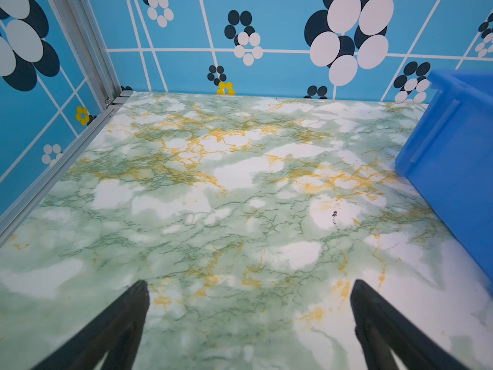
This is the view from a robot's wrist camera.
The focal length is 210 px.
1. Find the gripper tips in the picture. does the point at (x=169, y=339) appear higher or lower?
lower
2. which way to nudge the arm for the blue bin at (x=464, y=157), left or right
right
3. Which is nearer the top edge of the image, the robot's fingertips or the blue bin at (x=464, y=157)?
the blue bin at (x=464, y=157)
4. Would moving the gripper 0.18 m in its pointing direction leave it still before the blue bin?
no
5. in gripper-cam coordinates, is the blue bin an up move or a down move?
up
